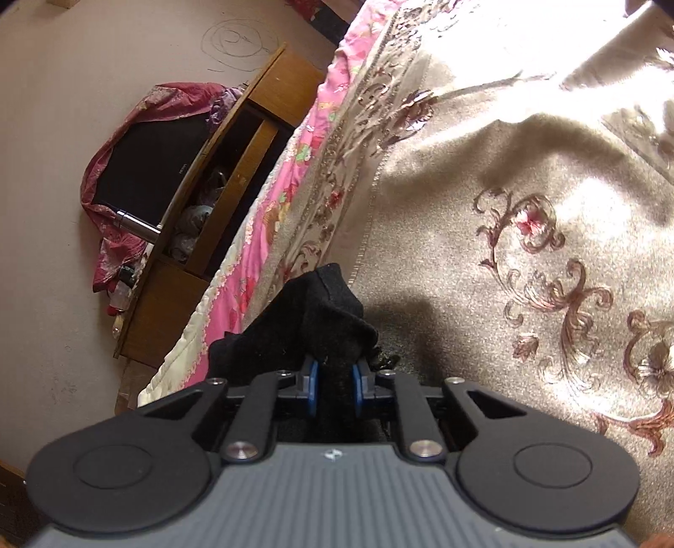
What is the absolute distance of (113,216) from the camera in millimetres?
1077

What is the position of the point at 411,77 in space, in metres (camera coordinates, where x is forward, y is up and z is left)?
(0.315, 0.248, -0.094)

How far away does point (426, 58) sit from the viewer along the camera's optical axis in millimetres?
310

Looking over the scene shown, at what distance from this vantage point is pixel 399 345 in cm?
18.0

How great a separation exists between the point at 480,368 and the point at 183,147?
1.500 metres

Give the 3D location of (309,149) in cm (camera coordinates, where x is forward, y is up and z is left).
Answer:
(49.8, 22.2, 4.1)

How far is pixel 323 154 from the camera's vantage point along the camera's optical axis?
0.435 meters

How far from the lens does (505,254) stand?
14.7 cm

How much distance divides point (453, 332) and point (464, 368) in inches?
0.82

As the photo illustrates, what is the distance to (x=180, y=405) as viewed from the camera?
0.075 metres

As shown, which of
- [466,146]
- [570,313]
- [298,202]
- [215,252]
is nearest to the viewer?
[570,313]

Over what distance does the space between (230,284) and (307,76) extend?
108.9cm

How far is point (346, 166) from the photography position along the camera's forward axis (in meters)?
0.340

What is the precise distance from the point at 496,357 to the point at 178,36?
2094mm

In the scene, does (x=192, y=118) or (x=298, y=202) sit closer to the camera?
(x=298, y=202)

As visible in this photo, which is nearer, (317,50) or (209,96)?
(209,96)

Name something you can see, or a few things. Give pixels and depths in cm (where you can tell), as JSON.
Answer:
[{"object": "bedspread", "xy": [506, 253], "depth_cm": 14.7}, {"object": "covered television", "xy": [143, 169], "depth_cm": 116.0}, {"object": "black pants", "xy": [320, 321]}, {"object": "pink quilt", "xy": [270, 211], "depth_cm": 50.1}, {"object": "wooden cabinet", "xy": [219, 198], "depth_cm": 99.6}]

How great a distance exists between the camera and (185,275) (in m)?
0.980
